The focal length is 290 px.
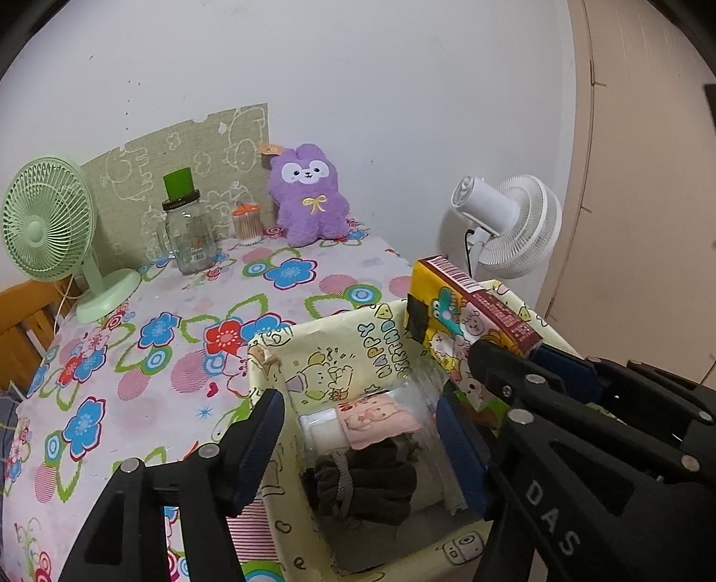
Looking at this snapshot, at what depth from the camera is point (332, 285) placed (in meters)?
0.398

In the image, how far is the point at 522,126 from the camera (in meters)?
0.707

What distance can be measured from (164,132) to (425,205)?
66.1 centimetres

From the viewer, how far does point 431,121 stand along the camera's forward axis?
62.5cm

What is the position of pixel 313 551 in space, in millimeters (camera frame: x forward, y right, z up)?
(82, -19, -106)

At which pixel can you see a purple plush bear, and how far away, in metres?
[307,192], 0.497 metres

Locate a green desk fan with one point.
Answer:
[50,222]

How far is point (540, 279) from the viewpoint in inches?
42.94

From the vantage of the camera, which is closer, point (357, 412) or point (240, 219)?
point (357, 412)

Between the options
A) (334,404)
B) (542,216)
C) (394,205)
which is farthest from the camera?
(394,205)

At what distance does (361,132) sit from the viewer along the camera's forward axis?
0.589 meters

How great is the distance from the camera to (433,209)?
30.14 inches

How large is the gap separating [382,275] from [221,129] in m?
0.441

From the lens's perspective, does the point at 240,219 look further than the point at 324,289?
Yes

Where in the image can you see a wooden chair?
(7, 330)

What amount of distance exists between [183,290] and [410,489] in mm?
443

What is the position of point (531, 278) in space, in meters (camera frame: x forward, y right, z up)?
(1.069, 0.730, 0.070)

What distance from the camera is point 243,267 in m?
0.464

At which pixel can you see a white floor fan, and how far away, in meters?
(510, 222), 0.617 meters

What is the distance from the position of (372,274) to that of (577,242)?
95.7 centimetres

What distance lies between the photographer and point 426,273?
0.469ft

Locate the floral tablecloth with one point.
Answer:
[167,330]

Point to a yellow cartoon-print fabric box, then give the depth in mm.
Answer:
(355, 334), 184 mm
